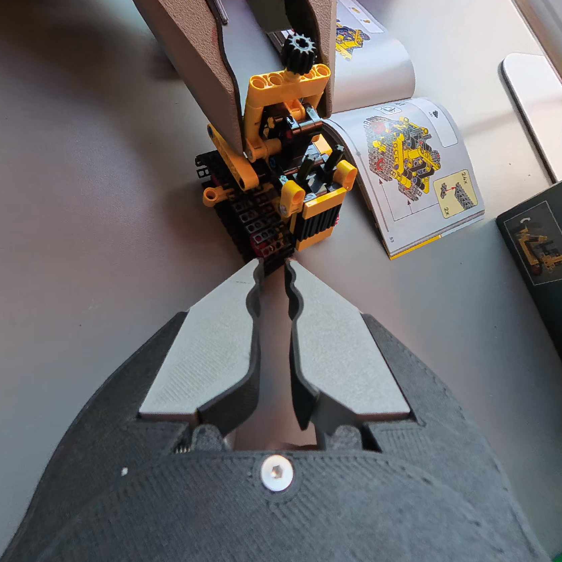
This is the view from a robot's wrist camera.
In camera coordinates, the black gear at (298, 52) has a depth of 10.2 centimetres.
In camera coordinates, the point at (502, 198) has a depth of 23.2 centimetres.
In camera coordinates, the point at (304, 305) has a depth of 10.0 centimetres.
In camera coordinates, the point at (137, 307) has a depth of 13.9 centimetres.
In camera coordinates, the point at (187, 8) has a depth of 9.7 centimetres.
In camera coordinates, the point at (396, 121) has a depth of 20.3 centimetres.
